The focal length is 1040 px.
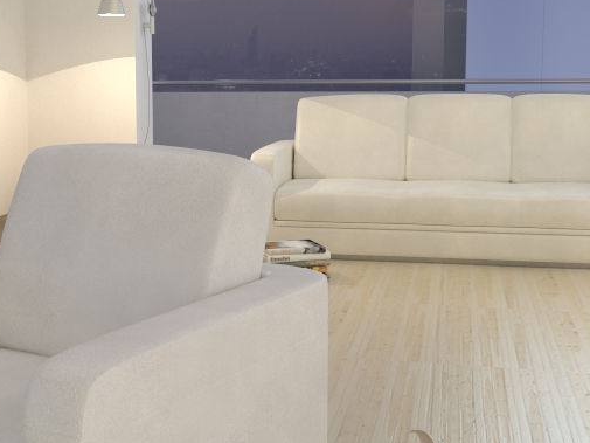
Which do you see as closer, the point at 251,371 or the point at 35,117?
the point at 251,371

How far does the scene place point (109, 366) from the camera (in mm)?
1625

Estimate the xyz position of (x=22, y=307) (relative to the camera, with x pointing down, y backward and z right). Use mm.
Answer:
(200, -2348, -627)

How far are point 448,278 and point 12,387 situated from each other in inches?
131

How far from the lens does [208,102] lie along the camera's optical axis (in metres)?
9.89

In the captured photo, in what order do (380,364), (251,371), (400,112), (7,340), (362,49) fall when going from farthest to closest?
(362,49), (400,112), (380,364), (7,340), (251,371)

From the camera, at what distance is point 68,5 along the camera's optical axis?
6.16 metres

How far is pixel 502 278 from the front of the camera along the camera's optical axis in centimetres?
514

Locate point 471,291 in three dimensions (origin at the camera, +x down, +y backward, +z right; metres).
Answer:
(0.32, -4.84, 0.80)

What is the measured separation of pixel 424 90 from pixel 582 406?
5.47m

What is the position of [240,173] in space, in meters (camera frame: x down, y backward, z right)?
(-0.10, -2.19, -0.12)

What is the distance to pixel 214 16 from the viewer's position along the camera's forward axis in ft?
43.8

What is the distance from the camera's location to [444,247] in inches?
215

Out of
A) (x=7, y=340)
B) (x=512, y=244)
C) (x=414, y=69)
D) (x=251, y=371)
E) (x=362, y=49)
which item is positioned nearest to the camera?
(x=251, y=371)

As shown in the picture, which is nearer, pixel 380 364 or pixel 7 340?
pixel 7 340

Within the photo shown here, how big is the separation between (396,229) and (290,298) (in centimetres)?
342

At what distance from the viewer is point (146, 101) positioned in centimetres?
641

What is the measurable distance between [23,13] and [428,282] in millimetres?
3008

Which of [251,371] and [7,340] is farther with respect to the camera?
[7,340]

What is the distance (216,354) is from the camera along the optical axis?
1882 mm

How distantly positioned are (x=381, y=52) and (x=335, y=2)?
3.35ft

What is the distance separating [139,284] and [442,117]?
159 inches

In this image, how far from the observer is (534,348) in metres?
3.90
